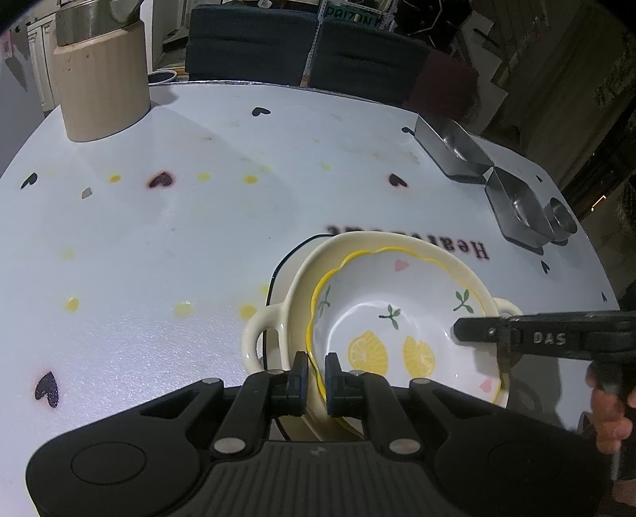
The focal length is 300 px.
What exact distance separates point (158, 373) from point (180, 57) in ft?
7.456

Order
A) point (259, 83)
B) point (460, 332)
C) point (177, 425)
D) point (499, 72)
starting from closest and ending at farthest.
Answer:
point (177, 425) → point (460, 332) → point (259, 83) → point (499, 72)

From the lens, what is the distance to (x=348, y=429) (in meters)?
0.135

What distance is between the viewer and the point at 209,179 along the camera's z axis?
287 millimetres

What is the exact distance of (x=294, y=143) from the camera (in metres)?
0.352

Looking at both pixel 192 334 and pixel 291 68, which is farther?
pixel 291 68

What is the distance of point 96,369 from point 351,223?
0.273 m

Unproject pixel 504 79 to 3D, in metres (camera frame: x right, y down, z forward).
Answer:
(1.397, -1.600, 1.480)

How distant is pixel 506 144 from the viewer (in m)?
2.068

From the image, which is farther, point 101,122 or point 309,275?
point 101,122

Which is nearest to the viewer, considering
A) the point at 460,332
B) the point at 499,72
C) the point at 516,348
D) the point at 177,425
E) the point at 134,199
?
the point at 177,425

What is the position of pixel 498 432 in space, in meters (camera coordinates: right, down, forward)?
(0.044, 0.034, 0.057)

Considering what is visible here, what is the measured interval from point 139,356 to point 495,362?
266 millimetres

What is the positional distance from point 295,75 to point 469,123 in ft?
6.216

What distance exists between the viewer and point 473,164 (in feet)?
1.243

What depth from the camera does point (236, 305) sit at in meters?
0.230

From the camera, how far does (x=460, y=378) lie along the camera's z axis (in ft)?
0.652

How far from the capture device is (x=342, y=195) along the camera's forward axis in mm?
322

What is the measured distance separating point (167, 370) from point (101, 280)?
0.334ft

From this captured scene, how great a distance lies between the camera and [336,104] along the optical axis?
0.439m

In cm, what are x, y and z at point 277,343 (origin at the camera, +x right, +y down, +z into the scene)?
(-2.3, 2.8, 16.4)

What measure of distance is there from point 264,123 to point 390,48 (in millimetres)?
687

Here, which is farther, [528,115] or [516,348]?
[528,115]
